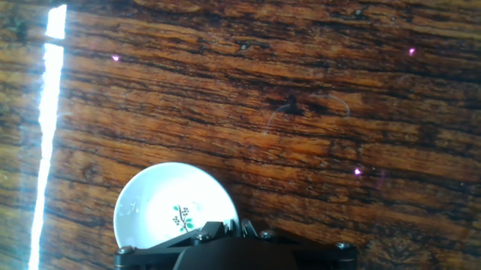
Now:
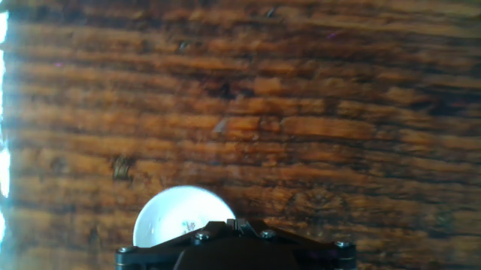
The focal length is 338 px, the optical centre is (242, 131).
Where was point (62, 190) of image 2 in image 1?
[91, 200]
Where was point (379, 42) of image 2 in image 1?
out of view
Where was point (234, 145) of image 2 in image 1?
[296, 171]
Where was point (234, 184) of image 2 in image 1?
[292, 218]
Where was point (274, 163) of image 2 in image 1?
[345, 198]
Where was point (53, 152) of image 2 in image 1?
[86, 157]
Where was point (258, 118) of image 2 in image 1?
[329, 142]
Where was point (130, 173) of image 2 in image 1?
hidden
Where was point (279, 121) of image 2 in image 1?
[356, 148]
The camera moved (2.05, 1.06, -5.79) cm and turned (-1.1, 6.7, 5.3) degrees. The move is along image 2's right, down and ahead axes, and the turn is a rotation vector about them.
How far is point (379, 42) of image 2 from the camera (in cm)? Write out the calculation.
Match in image 1: out of view, so can't triangulate
Depth by eye ~ 30.6 cm
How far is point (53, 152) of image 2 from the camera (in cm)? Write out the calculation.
Match in image 1: (86, 157)
Lens distortion: small
Without the rotation = (86, 157) rotated by (1.1, -6.7, -5.3) degrees = (39, 169)
Parallax in y = 169 - 152 = 17 px
Pixels from centre = 169 - 131 = 38 px
Depth = (focal length * move down - pixels from centre * move ahead) / parallax = (338 * 1.06 - 38 * (-5.79)) / 17 = (358.28 - (-220.02)) / 17 = 578.3 / 17 = 34.0 cm
